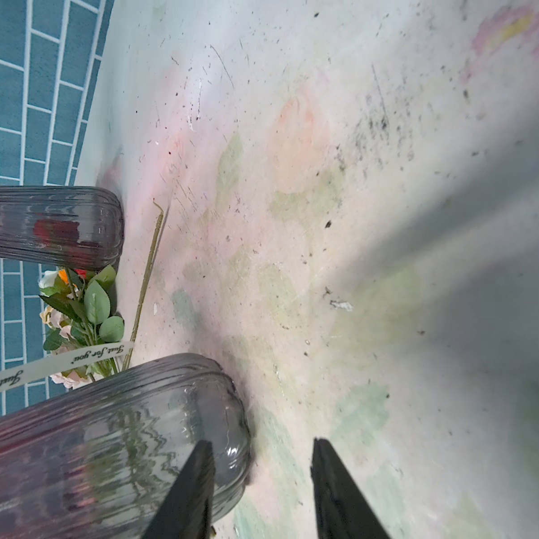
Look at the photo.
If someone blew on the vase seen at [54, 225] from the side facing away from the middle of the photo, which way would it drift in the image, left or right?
right
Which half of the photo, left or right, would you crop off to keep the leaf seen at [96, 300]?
right
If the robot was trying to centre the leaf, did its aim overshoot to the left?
no
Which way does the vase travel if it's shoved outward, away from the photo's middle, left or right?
left
